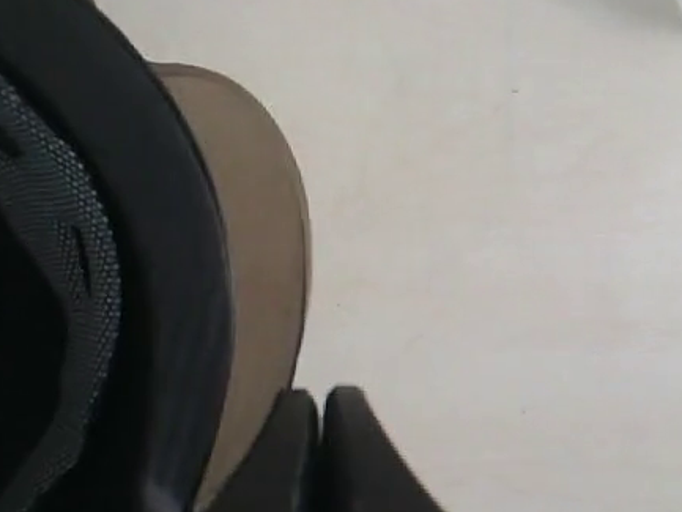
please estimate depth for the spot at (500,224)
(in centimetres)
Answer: ~33.5 cm
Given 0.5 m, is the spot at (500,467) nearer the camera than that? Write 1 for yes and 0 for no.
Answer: 1
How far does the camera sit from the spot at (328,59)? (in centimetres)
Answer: ~30.9 cm
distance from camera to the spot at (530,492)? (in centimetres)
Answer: ~34.3 cm
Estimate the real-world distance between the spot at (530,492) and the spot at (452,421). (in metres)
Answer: ~0.050 m
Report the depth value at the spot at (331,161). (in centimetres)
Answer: ~31.1 cm
